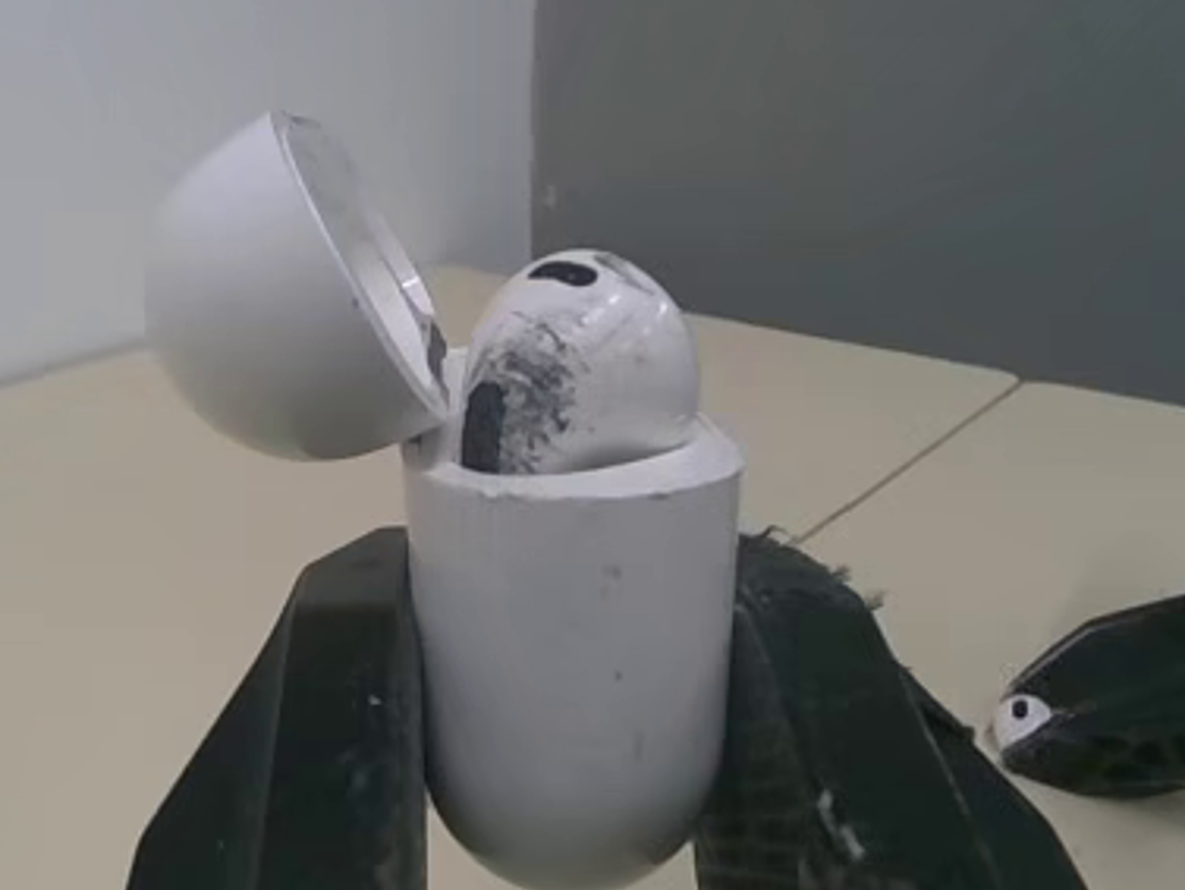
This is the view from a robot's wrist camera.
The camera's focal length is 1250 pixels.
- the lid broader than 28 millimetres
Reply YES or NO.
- NO
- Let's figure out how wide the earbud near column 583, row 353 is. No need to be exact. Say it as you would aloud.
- fourteen millimetres
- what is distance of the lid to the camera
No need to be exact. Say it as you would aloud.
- seventy millimetres
